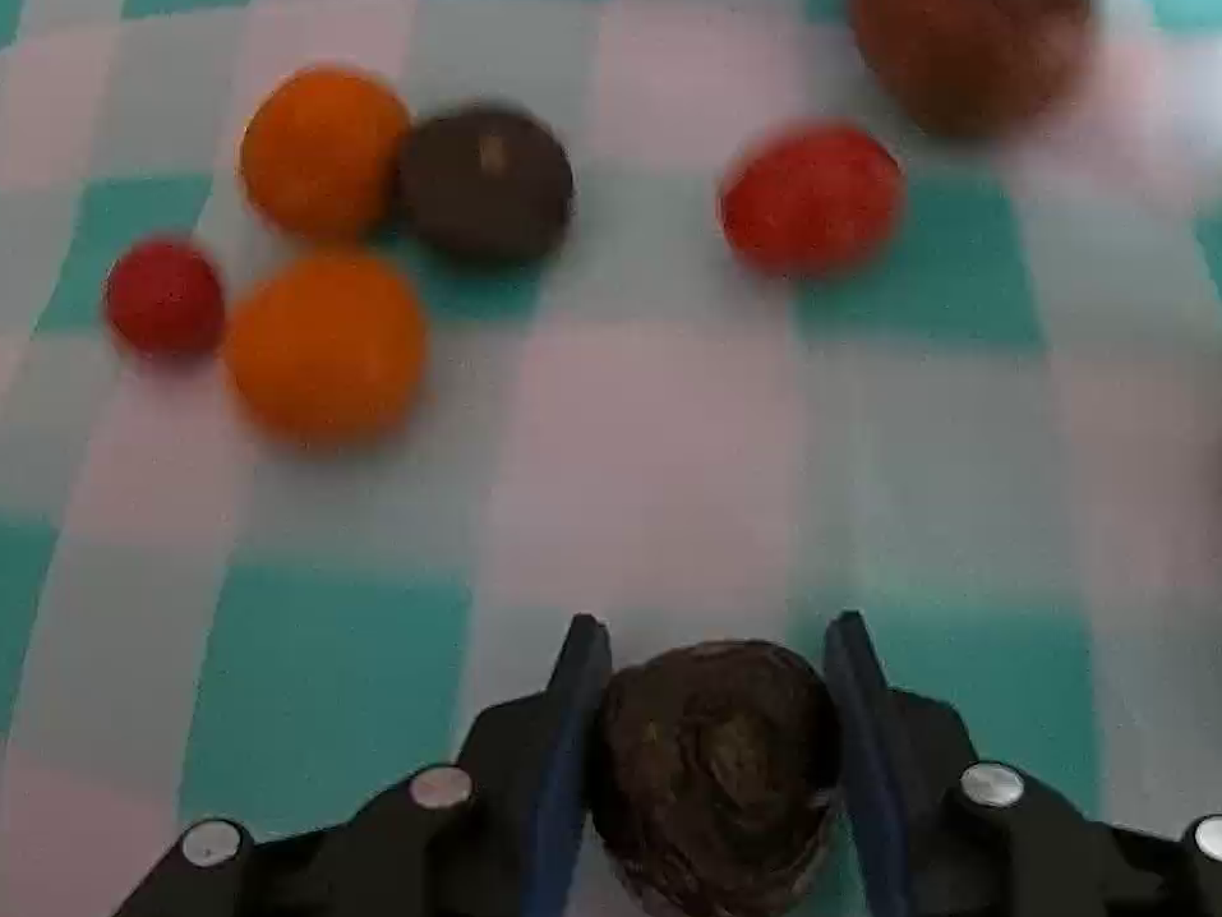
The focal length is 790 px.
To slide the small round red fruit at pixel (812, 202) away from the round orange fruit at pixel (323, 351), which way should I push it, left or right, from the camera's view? right
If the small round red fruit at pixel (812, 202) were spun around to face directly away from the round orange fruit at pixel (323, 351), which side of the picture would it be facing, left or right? right
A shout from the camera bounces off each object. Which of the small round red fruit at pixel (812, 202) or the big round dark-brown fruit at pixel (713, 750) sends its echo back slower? the small round red fruit
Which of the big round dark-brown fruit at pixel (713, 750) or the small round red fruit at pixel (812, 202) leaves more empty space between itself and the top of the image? the big round dark-brown fruit
